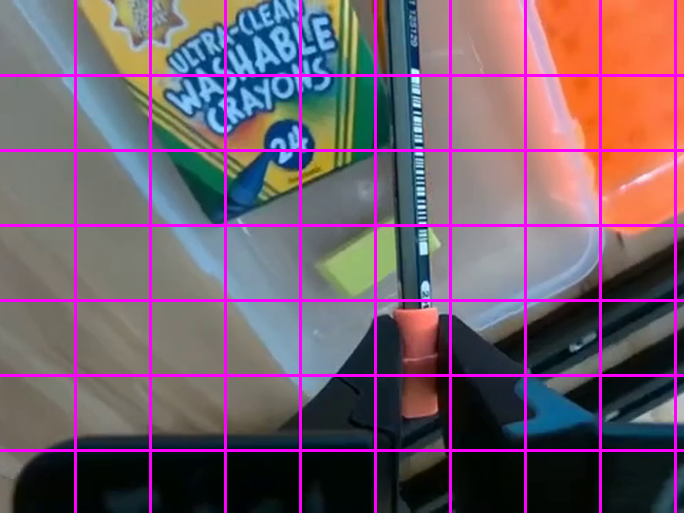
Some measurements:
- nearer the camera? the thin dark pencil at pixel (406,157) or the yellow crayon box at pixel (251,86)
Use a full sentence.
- Out of the thin dark pencil at pixel (406,157) and the yellow crayon box at pixel (251,86), closest to the camera is the thin dark pencil.
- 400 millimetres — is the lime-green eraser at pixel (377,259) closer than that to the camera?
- Yes.
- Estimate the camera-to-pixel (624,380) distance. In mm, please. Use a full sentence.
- Looking through the camera, pixel (624,380) is about 243 millimetres away.
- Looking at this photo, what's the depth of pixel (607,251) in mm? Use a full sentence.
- The range from the camera to pixel (607,251) is 225 millimetres.
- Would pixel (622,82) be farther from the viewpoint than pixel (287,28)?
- Yes.
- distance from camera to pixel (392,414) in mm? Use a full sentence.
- Pixel (392,414) is at a depth of 62 millimetres.
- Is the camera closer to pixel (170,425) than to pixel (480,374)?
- No.
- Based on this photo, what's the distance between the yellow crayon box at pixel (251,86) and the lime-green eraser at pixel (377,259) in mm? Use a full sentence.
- Between the yellow crayon box at pixel (251,86) and the lime-green eraser at pixel (377,259), the distance is 89 millimetres.
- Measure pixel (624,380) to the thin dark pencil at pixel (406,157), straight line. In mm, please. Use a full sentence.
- The estimated distance from the thin dark pencil at pixel (406,157) to pixel (624,380) is 223 millimetres.
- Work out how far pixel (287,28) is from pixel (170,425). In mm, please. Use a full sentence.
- Pixel (287,28) and pixel (170,425) sit about 190 millimetres from each other.
